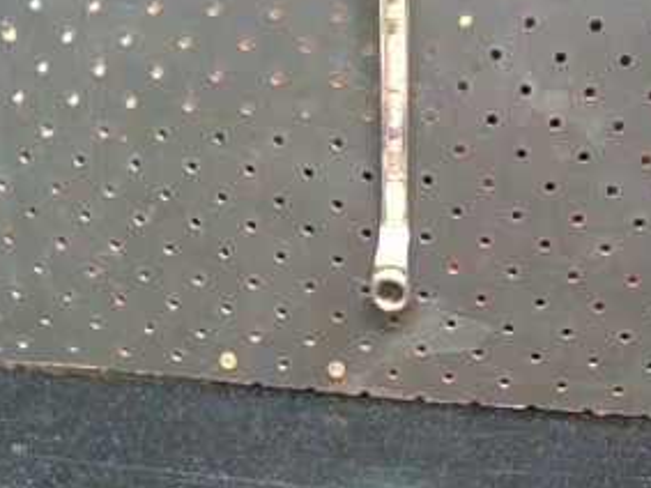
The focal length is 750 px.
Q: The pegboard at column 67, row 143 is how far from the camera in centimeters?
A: 35.6 cm
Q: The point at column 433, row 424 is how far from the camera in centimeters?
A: 33.5 cm
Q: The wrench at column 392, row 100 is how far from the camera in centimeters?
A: 30.6 cm
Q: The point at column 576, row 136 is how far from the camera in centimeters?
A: 29.9 cm
